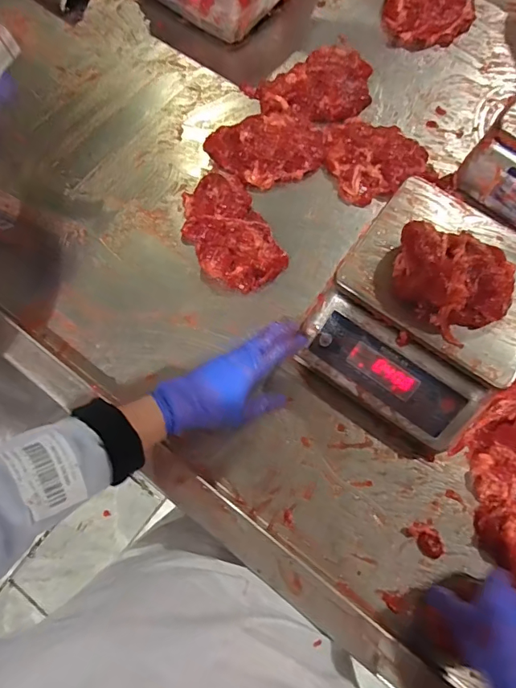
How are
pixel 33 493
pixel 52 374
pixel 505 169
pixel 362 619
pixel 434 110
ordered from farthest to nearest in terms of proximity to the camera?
pixel 434 110 > pixel 505 169 > pixel 52 374 > pixel 362 619 > pixel 33 493

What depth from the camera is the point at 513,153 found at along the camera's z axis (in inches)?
24.36

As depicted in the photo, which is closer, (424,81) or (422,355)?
(422,355)

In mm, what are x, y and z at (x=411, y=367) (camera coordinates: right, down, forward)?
(177, 27, 536)

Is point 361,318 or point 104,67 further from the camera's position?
point 104,67

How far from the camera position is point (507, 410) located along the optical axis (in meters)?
0.576

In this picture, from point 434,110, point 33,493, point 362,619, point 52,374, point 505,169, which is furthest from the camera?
point 434,110

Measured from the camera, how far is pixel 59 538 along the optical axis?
4.152 feet

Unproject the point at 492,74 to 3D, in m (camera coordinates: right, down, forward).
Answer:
(0.391, -0.450, 0.772)

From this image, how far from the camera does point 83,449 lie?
1.307 feet

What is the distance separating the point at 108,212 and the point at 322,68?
0.405 metres

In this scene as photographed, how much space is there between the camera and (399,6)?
0.778m

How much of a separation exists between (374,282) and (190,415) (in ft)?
0.822

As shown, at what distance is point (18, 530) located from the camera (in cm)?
35.3

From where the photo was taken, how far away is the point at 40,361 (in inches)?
21.87

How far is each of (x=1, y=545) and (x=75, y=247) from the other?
0.420m

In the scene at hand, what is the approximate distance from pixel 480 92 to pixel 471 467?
601mm

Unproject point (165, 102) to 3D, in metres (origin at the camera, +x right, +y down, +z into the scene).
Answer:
(-0.152, -0.397, 0.760)

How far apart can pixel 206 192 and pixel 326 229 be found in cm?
18.1

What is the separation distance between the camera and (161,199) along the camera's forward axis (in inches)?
26.83

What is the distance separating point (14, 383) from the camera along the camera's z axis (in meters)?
0.802

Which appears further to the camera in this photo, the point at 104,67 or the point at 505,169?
the point at 104,67

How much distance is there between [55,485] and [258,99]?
652 millimetres
